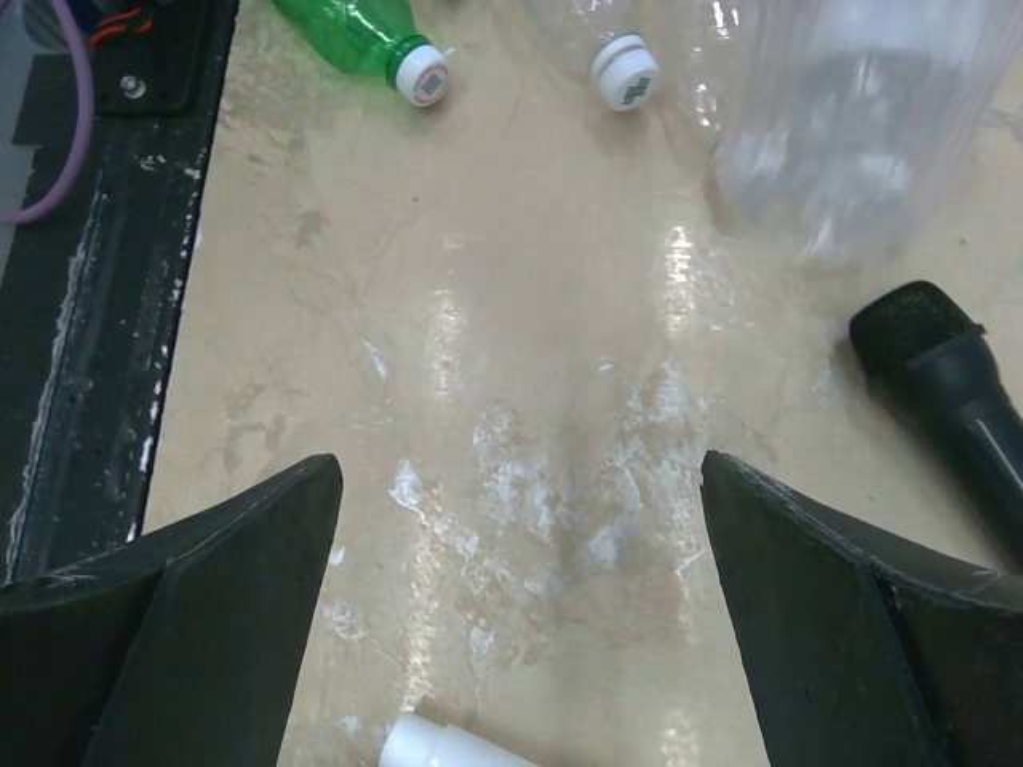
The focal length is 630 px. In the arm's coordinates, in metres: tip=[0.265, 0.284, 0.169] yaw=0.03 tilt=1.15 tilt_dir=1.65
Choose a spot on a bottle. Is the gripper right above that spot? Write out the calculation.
Bottle: at (363, 35)
Where the gripper would land: (558, 519)
Gap right in the picture: about -0.100 m
Gap up in the picture: about 0.257 m
Picture right, in the arm's axes = (cos(yaw), sin(yaw)) = (cos(0.03), sin(0.03)) = (1.000, 0.030)
Picture up, in the arm's axes = (-sin(yaw), cos(yaw)) = (-0.030, 1.000)
Move = gap right * picture right + gap up * picture up = -0.100 * (1.000, 0.030) + 0.257 * (-0.030, 1.000) = (-0.108, 0.254) m
Goal = tip + move = (0.265, 0.284) + (-0.108, 0.254) = (0.157, 0.538) m
Distance to move = sqrt((-0.108)^2 + 0.254^2) = 0.276 m
Lined up (within 0.02 m)? 0.276 >= 0.02, so no
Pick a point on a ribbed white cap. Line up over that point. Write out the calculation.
Ribbed white cap: at (624, 71)
Where the gripper would land: (558, 519)
Gap right in the picture: about 0.037 m
Gap up in the picture: about 0.213 m
Picture right, in the arm's axes = (cos(yaw), sin(yaw)) = (cos(0.03), sin(0.03)) = (1.000, 0.030)
Picture up, in the arm's axes = (-sin(yaw), cos(yaw)) = (-0.030, 1.000)
Move = gap right * picture right + gap up * picture up = 0.037 * (1.000, 0.030) + 0.213 * (-0.030, 1.000) = (0.031, 0.214) m
Goal = tip + move = (0.265, 0.284) + (0.031, 0.214) = (0.296, 0.498) m
Distance to move = sqrt(0.031^2 + 0.214^2) = 0.216 m
Lined up already (within 0.02 m)? 0.216 >= 0.02, so no
